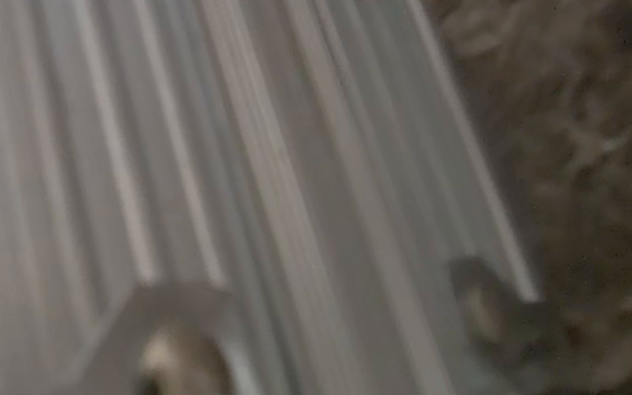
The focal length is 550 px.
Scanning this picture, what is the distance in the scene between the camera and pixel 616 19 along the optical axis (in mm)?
68

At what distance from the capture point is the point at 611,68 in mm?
67

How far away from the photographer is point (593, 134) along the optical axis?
68 millimetres

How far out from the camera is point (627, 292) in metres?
0.06
